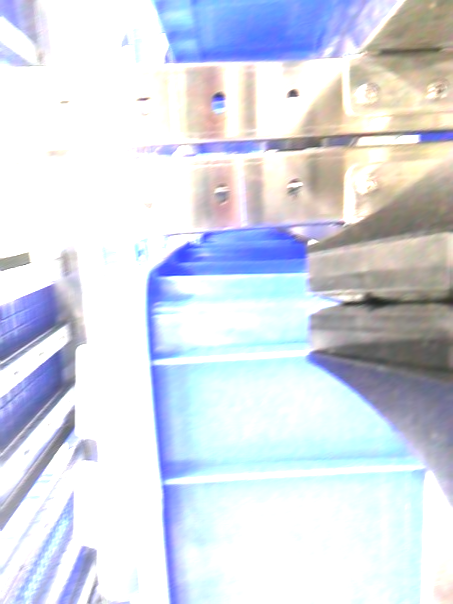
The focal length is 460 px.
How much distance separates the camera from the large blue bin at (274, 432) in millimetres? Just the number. 266
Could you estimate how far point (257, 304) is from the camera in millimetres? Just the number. 255
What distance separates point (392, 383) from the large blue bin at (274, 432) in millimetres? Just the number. 198
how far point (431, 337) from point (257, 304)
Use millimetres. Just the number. 185
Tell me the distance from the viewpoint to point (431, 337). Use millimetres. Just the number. 71
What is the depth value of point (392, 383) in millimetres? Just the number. 77
